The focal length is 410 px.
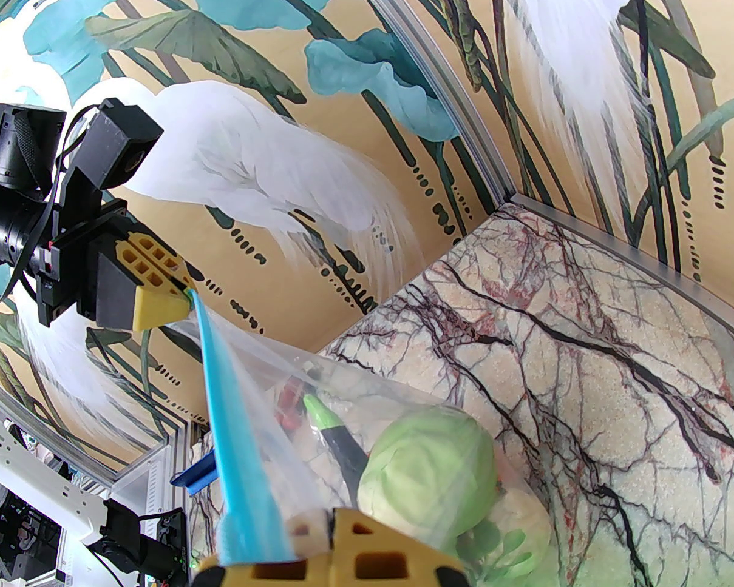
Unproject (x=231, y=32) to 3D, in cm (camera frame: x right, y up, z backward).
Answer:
(-18.3, 36.8, -45.8)

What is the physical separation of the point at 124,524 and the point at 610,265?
69.0cm

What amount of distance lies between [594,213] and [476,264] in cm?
19.1

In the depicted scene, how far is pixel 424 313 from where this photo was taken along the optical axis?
0.564 metres

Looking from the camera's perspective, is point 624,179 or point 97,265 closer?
point 97,265

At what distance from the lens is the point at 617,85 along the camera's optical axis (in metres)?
0.282

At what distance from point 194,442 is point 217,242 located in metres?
0.374

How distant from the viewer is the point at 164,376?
655mm

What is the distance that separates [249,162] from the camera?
551mm

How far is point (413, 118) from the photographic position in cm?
59.6

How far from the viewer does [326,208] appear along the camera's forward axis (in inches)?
24.33

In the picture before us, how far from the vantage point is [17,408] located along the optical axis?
56.6 centimetres

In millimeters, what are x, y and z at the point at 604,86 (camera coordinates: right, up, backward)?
(235, 196, -298)

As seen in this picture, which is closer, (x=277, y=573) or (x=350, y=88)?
(x=277, y=573)

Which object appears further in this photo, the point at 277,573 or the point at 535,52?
the point at 535,52

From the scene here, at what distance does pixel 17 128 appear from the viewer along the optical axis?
0.180 meters

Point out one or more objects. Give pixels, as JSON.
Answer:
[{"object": "dark eggplant", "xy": [340, 439]}]

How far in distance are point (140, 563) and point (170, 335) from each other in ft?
1.259
